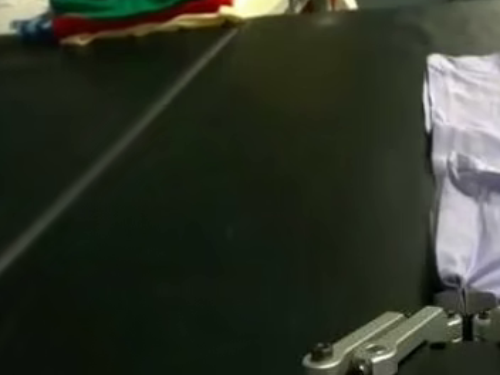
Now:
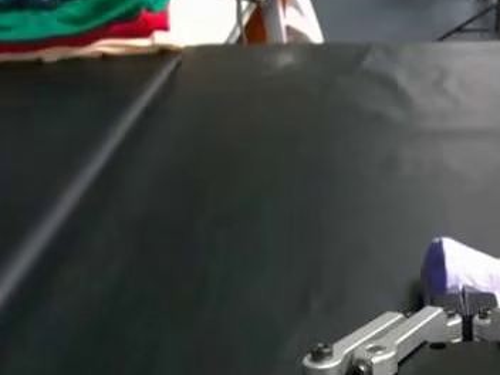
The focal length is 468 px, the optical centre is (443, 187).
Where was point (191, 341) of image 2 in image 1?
[241, 191]
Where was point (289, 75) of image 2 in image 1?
[327, 34]
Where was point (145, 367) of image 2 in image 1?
[205, 206]
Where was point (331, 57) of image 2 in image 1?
[365, 18]
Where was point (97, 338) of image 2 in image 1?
[170, 191]
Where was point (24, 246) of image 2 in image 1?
[119, 142]
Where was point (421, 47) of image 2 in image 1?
[447, 6]
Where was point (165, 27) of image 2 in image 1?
[229, 3]
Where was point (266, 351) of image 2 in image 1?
[300, 196]
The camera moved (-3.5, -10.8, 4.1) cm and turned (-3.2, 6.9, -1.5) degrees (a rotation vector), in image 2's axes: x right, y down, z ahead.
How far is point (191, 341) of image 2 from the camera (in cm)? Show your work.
In image 1: (241, 191)
Lens distortion: small
Corrected for the turn = (241, 191) rotated by (3.2, -6.9, 1.5) degrees = (170, 158)
Parallax in y = 158 - 341 = -183 px
Pixels from centre = 158 - 187 = -29 px
Depth = (focal length · move down - pixels from centre · move ahead) / parallax = (468 · (-10.8) - (-29) · 4.1) / (-183) = (-5054.4 - (-118.9)) / (-183) = -4935.5 / (-183) = 27.0 cm
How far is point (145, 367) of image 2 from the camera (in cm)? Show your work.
In image 1: (205, 206)
Lens distortion: small
Corrected for the turn = (205, 206) rotated by (3.2, -6.9, 1.5) degrees = (129, 173)
Parallax in y = 173 - 367 = -194 px
Pixels from centre = 173 - 187 = -14 px
Depth = (focal length · move down - pixels from centre · move ahead) / parallax = (468 · (-10.8) - (-14) · 4.1) / (-194) = (-5054.4 - (-57.4)) / (-194) = -4997 / (-194) = 25.8 cm
